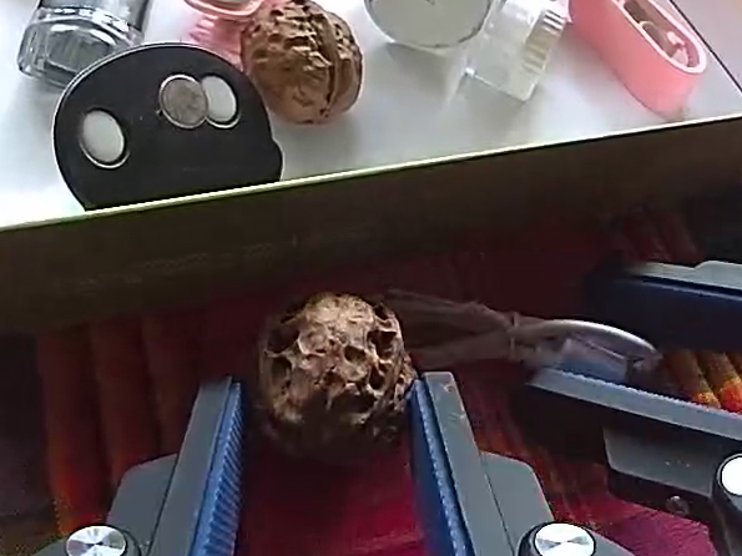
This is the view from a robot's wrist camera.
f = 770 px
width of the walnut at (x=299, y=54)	25 mm
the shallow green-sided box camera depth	137 mm
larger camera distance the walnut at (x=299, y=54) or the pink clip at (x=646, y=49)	the pink clip
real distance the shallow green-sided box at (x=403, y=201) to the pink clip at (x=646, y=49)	111 mm
